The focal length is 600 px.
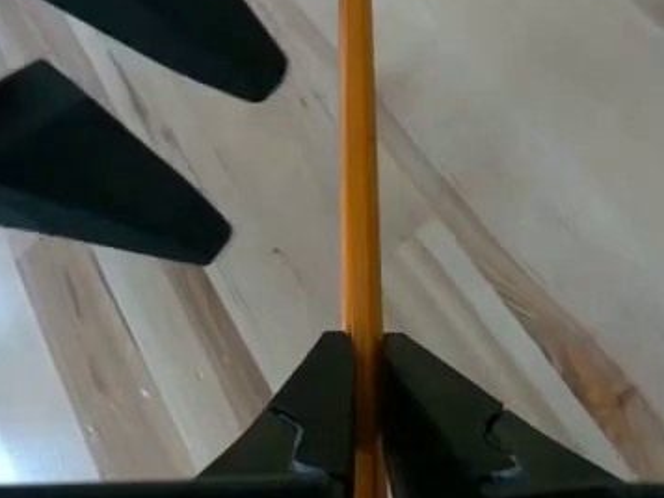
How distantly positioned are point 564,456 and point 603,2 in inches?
7.51

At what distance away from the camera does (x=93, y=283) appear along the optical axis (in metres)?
0.274

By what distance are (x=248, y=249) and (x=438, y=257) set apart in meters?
0.078

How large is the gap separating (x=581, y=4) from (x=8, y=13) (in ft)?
0.992

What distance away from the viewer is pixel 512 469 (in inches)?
2.37

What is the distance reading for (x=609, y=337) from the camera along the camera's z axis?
0.187 metres

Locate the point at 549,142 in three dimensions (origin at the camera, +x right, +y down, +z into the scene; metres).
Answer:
(0.074, -0.036, 0.206)

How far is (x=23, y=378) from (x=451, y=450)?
27.0cm

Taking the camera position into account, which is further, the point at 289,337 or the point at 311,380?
the point at 289,337

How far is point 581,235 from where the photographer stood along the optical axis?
196mm

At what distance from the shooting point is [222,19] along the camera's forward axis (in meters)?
0.126

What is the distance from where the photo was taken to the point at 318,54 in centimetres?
24.9

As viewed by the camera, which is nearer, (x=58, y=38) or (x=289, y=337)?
(x=289, y=337)

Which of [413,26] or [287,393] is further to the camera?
[413,26]

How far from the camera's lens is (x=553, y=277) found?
0.197 m

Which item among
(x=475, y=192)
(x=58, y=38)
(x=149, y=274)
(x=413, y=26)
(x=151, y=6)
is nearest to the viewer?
(x=151, y=6)

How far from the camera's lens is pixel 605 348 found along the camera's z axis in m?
0.187

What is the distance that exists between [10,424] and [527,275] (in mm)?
241

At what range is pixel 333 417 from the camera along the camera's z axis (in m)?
0.072

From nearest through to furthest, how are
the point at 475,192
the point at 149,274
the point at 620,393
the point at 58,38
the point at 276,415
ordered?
the point at 276,415, the point at 620,393, the point at 475,192, the point at 149,274, the point at 58,38

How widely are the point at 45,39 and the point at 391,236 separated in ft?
0.747

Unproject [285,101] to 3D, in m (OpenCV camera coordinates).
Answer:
(-0.019, -0.061, 0.251)

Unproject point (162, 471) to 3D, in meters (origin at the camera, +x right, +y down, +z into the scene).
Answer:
(-0.069, 0.090, 0.241)
